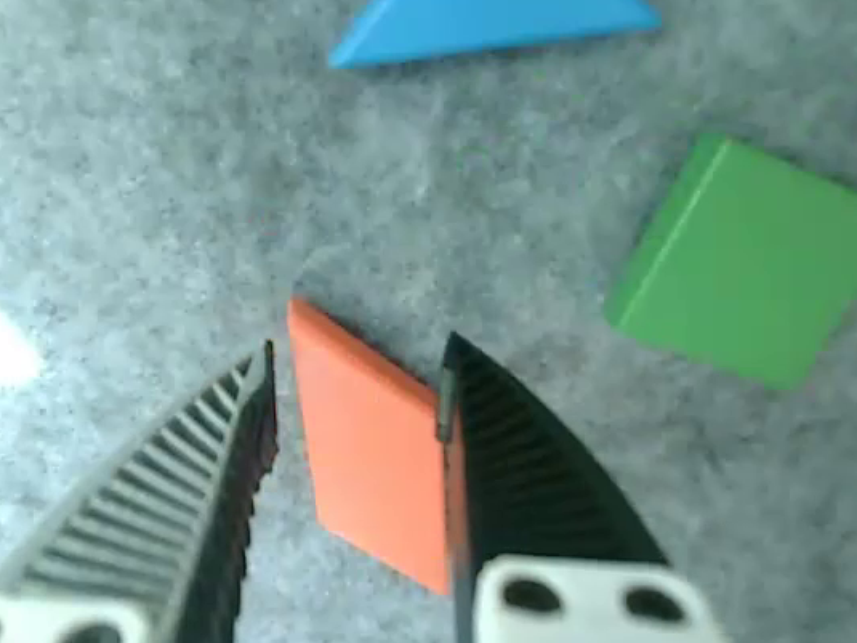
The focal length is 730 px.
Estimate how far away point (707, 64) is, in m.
0.110
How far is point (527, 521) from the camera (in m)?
0.086
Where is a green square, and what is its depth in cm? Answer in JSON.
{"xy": [747, 266], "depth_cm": 11.7}
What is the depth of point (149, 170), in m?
0.110
